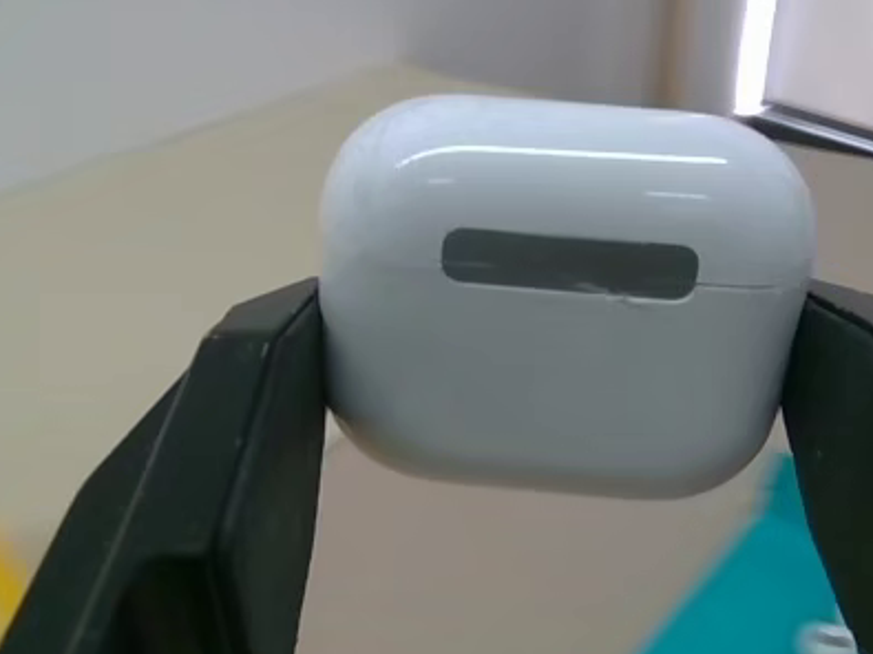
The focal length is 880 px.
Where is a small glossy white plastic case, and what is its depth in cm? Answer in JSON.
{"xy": [564, 286], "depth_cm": 8.4}
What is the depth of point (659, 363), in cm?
8.6
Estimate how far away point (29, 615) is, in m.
0.06
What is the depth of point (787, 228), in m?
0.08
